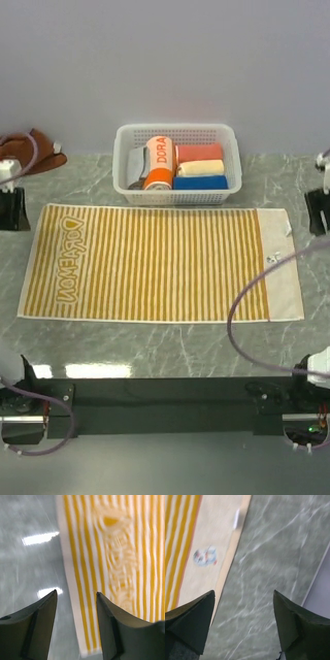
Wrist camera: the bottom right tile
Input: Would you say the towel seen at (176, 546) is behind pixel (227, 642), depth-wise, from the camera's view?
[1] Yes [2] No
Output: 2
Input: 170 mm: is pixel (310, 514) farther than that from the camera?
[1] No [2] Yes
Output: 2
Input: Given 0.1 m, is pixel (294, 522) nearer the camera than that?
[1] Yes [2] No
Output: 2
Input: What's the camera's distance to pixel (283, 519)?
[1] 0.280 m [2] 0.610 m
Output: 1
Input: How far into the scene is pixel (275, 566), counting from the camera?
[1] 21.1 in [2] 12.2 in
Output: 2
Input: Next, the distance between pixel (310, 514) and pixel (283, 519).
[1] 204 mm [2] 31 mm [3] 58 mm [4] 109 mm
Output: 3
